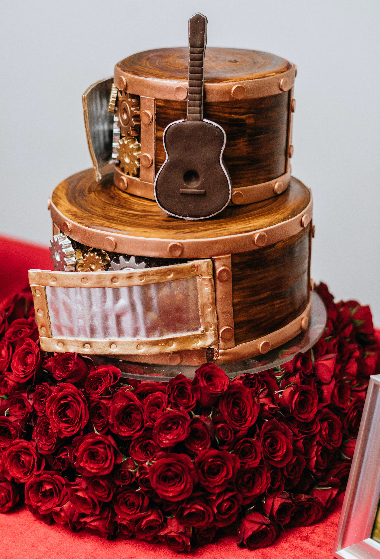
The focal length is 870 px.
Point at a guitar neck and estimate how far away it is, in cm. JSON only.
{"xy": [196, 66], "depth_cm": 78.0}
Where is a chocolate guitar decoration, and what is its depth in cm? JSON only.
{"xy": [193, 147], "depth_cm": 80.0}
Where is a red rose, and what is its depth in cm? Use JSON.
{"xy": [67, 410], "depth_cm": 80.5}
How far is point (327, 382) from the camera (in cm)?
86.9
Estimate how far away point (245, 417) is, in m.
0.796
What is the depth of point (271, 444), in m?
0.799
